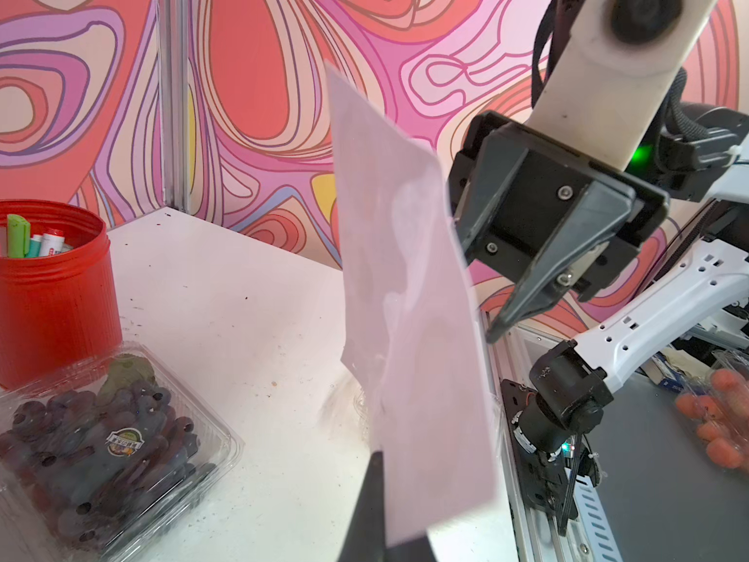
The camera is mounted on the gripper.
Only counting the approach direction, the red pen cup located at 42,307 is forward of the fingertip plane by 19.3 cm.
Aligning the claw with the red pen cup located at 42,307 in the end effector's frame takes 30.9 cm to the left and 6.1 cm down.
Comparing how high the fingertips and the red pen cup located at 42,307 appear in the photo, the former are lower.
